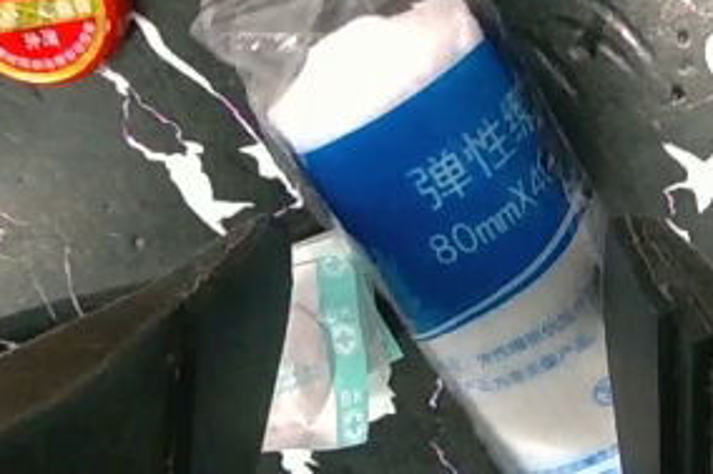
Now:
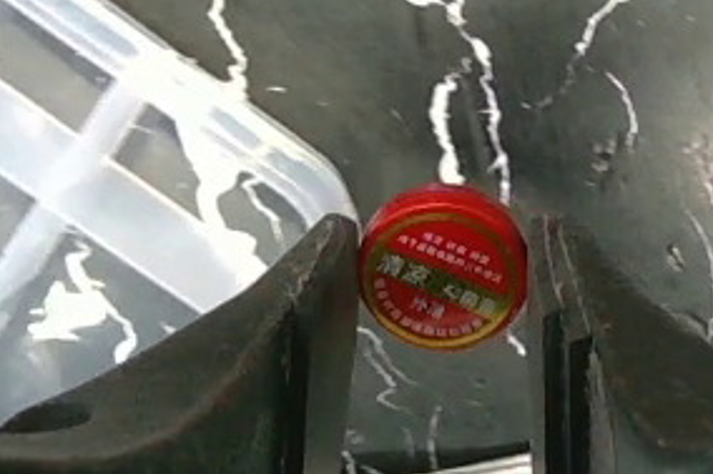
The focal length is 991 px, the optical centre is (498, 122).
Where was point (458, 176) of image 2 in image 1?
out of view
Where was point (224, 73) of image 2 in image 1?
out of view
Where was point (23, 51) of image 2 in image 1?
out of view
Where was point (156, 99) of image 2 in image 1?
out of view
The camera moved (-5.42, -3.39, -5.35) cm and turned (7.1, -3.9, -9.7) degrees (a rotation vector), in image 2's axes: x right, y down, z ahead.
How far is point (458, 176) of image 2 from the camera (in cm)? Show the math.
In image 1: out of view, so can't triangulate
Depth by eye ≈ 21.1 cm
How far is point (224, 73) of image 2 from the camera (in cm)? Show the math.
In image 1: out of view, so can't triangulate
Depth by eye ≈ 21.1 cm
